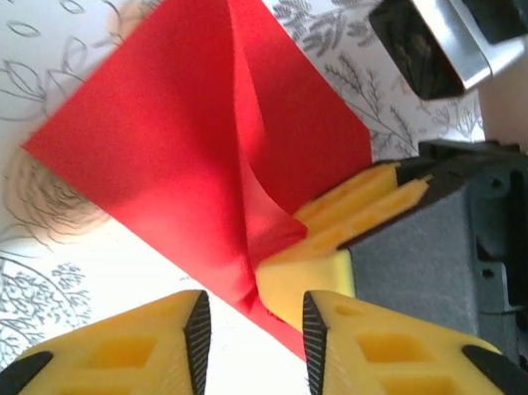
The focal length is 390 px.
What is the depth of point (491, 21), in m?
0.108
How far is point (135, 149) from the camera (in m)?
0.128
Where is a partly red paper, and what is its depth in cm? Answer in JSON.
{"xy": [207, 129], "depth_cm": 13.9}
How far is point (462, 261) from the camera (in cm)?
10.3
